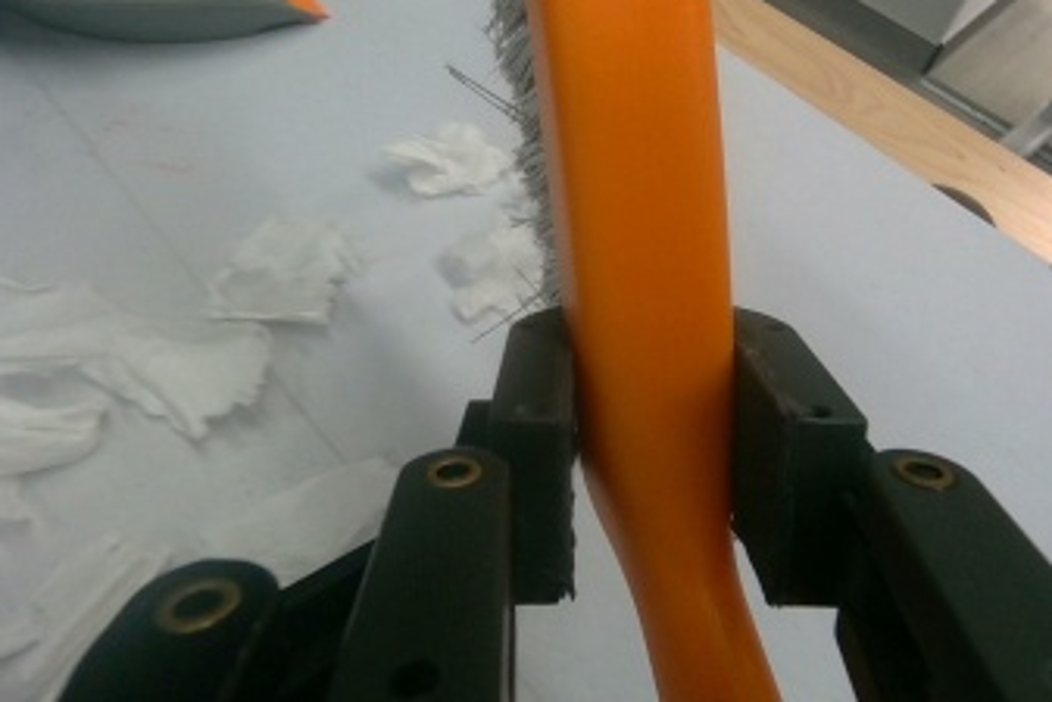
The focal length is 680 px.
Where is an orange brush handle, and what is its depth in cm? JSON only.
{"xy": [616, 4], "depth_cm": 8.0}
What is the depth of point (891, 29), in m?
1.589
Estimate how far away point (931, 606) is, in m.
0.055
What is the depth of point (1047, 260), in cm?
35.7
